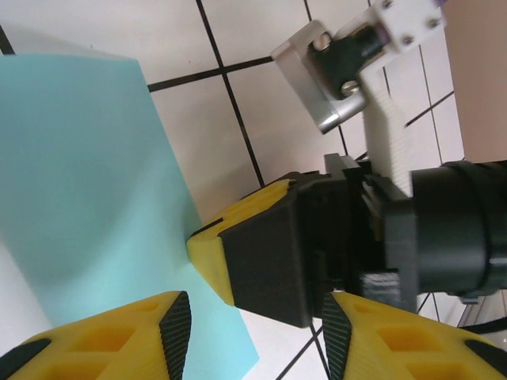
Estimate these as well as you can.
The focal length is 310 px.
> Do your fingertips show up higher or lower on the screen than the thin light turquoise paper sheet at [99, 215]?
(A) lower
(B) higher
(A)
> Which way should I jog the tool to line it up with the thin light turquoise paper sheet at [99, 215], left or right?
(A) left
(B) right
(A)
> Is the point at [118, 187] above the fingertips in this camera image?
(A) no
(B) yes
(B)
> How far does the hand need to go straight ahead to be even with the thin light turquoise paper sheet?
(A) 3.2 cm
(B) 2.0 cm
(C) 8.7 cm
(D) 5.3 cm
(D)
